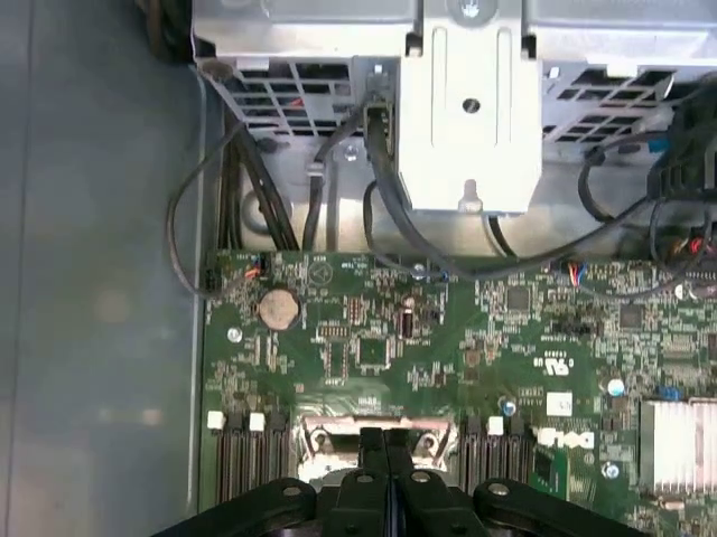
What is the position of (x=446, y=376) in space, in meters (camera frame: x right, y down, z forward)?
(0.046, 0.053, 0.228)

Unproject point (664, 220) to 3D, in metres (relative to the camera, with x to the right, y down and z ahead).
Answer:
(0.160, -0.027, 0.228)

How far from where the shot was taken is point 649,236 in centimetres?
22.0

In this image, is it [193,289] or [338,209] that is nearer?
[193,289]

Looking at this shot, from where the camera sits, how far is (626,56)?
0.152 metres

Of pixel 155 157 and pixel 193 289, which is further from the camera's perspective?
pixel 193 289

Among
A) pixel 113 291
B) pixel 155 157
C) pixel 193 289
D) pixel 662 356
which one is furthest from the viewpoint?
pixel 662 356

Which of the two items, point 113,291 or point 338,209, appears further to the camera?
point 338,209

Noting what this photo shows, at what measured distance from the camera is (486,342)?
0.228m

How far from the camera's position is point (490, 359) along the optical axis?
22.8 cm

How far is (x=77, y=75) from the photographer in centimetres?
12.8

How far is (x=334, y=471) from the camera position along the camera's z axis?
222mm

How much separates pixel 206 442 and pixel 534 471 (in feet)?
0.541

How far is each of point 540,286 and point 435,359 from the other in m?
0.066

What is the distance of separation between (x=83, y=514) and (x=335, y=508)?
0.097 m

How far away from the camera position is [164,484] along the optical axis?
0.196 meters

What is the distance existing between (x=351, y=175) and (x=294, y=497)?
17.9cm

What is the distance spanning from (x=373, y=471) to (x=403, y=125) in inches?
4.26

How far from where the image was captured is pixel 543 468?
207 millimetres

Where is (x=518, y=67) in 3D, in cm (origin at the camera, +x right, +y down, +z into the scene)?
(5.5, -7.0, 15.0)

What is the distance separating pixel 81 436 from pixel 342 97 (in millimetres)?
157

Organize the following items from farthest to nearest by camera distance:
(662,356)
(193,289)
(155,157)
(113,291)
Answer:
(662,356) > (193,289) > (155,157) > (113,291)

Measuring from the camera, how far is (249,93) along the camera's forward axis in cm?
18.7
